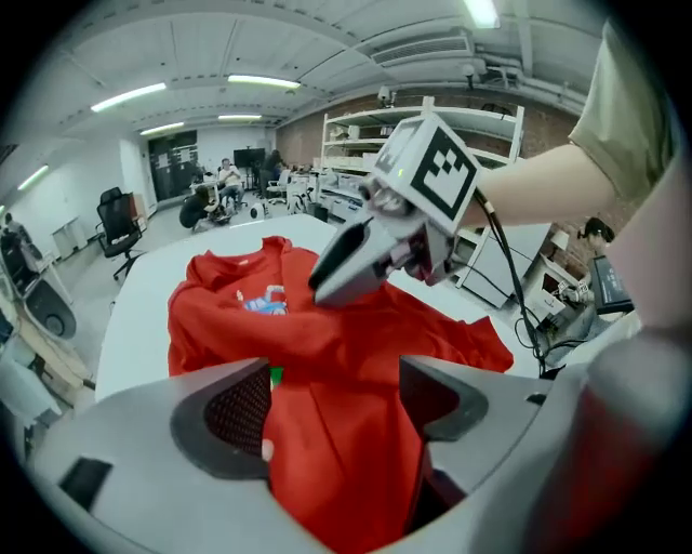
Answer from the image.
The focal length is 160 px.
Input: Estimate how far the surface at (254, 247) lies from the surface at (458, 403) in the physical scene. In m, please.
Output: Approximately 0.446 meters
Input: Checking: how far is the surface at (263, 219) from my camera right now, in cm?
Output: Approximately 236.0 centimeters
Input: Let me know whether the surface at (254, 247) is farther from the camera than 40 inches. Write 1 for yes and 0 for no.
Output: 0
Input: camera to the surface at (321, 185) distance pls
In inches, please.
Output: Approximately 116.7 inches
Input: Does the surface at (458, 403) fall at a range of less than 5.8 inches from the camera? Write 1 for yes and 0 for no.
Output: 1
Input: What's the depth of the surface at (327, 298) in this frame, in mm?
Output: Approximately 151 millimeters
